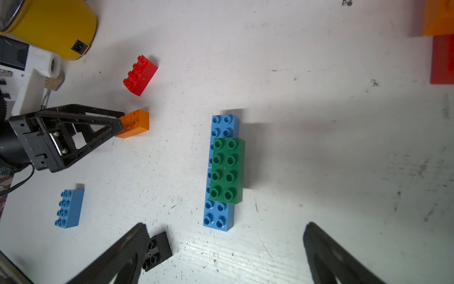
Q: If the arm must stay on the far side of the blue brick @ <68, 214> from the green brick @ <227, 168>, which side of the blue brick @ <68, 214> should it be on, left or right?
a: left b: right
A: a
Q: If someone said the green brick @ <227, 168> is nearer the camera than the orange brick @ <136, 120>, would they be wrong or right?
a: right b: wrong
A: a
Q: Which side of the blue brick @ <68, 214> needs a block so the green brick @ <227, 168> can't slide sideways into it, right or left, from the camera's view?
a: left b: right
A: b
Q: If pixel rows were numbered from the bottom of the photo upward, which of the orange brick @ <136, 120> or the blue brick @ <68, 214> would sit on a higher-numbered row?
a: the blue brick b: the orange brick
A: b
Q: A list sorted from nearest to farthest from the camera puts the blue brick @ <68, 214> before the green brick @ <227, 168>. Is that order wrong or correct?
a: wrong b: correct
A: a
